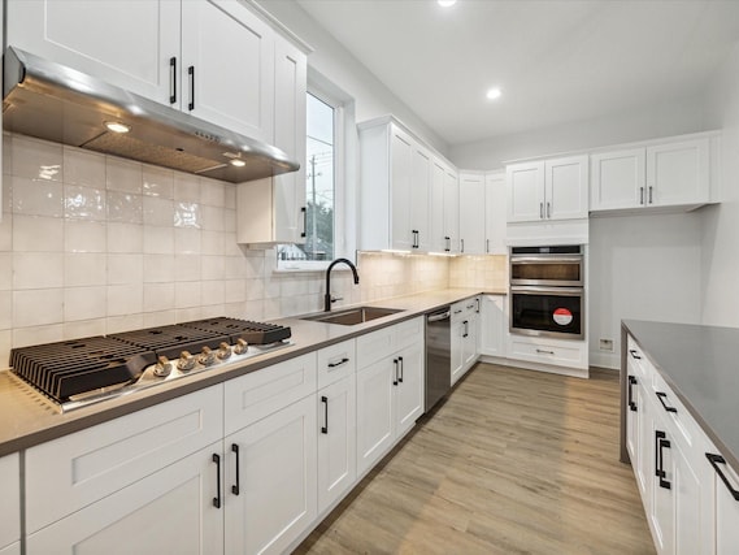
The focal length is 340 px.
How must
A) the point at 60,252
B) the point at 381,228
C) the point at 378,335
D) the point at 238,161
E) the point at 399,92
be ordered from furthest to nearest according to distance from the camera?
1. the point at 399,92
2. the point at 381,228
3. the point at 378,335
4. the point at 238,161
5. the point at 60,252

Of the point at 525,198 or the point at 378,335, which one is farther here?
the point at 525,198

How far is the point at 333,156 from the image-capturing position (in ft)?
9.53

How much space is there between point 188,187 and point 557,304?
12.4ft

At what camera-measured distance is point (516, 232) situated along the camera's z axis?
411cm

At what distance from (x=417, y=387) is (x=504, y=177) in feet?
10.0

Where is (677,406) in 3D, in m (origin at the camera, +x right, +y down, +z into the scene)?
(1.02, 0.43, 1.13)

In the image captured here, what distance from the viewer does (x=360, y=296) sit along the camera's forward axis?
301cm

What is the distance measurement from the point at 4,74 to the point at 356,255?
7.40 feet

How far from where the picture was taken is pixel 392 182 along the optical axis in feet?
9.48

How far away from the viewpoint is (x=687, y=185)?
3311mm

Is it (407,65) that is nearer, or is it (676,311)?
(407,65)

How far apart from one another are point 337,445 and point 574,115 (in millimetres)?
4493

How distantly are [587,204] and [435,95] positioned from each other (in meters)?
2.04

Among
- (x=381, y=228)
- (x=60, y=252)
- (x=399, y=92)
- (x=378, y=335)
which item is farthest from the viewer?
(x=399, y=92)

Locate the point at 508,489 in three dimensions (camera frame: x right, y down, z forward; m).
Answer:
(0.79, 1.21, 1.95)

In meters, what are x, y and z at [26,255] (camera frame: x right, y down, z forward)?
(-1.20, -0.08, 1.20)

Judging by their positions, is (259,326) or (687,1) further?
(687,1)

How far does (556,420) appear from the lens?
279 centimetres

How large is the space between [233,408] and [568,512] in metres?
1.79

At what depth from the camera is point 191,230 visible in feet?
5.61

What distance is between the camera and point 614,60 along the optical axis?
2991mm

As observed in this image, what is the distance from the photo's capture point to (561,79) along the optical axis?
130 inches
